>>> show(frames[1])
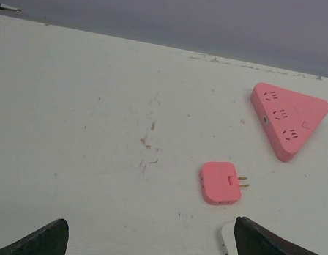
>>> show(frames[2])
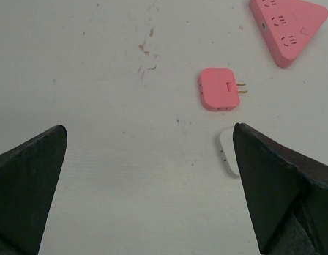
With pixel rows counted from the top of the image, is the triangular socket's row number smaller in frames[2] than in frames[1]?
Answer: yes
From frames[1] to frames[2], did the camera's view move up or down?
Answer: down
